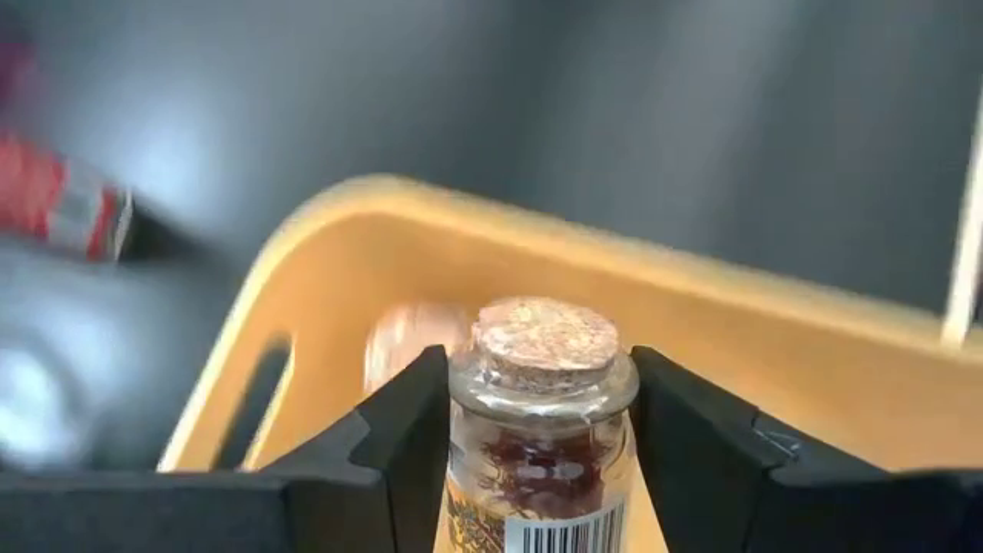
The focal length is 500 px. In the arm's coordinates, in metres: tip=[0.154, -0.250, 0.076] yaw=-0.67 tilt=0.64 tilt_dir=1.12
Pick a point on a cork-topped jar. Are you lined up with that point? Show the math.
Cork-topped jar: pixel (544, 377)
Going straight down, the gripper lands at: (541, 367)
Error right in the image ≈ 0.002 m
Error up in the image ≈ -0.004 m
Image right, in the arm's axes = (cos(yaw), sin(yaw)) = (cos(-0.67), sin(-0.67)) = (0.784, -0.621)
Image up, in the arm's axes = (-sin(yaw), cos(yaw)) = (0.621, 0.784)
Move = error right · image right + error up · image up = 0.002 · (0.784, -0.621) + (-0.004) · (0.621, 0.784) = (-0.001, -0.004) m
Target = tip + move = (0.154, -0.250) + (-0.001, -0.004) = (0.153, -0.254) m
Distance to move = √((-0.001)² + (-0.004)²) = 0.004 m
Lined up (within 0.02 m)? 0.004 < 0.02, so yes
